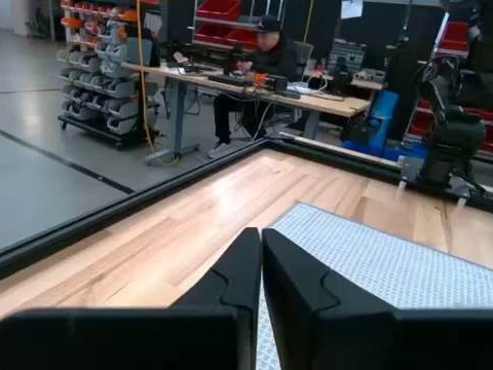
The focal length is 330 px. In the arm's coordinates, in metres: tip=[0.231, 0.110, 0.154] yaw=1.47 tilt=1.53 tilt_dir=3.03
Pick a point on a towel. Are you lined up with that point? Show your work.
Towel: pixel (392, 269)
Spot straight below the gripper: below the picture
Offset right in the picture: about 0.213 m
Offset up in the picture: about 0.244 m
Picture right, in the arm's axes = (cos(yaw), sin(yaw)) = (cos(1.47), sin(1.47)) = (0.101, 0.995)
Picture up, in the arm's axes = (-sin(yaw), cos(yaw)) = (-0.995, 0.101)
Move = offset right * picture right + offset up * picture up = 0.213 * (0.101, 0.995) + 0.244 * (-0.995, 0.101) = (-0.221, 0.237) m
Target = tip + move = (0.231, 0.110) + (-0.221, 0.237) = (0.010, 0.347) m
Distance to move = sqrt((-0.221)^2 + 0.237^2) = 0.324 m
Lined up (within 0.02 m)? 0.324 >= 0.02, so no
